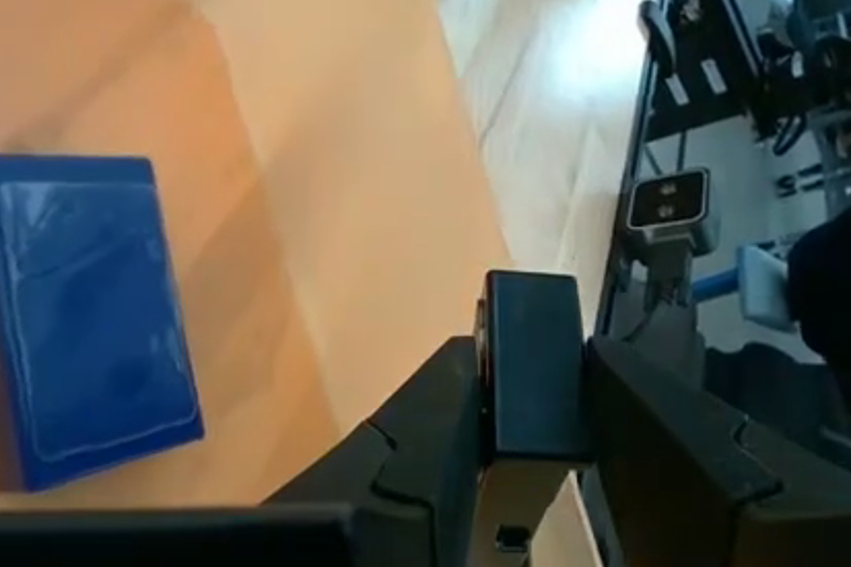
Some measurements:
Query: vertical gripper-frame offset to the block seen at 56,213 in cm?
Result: up: 1.8
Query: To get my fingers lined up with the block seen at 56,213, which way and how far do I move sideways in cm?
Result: left: 8.7
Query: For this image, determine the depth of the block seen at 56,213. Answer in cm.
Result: 12.4
